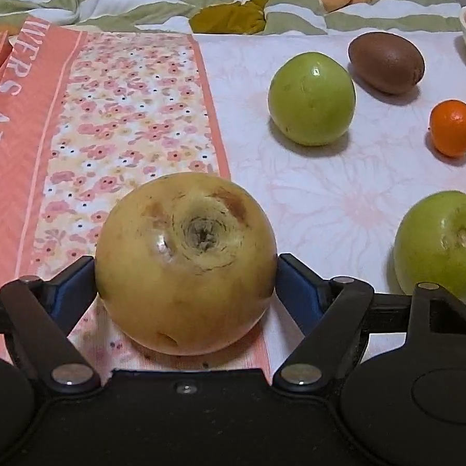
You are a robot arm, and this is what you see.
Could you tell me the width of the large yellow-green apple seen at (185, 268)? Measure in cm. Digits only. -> 6.3
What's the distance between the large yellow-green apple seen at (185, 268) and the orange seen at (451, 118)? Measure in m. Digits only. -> 0.198
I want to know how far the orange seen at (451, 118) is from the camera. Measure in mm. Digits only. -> 202
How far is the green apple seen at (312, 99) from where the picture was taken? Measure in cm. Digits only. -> 20.5
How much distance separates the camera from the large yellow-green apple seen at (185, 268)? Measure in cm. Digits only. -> 11.7
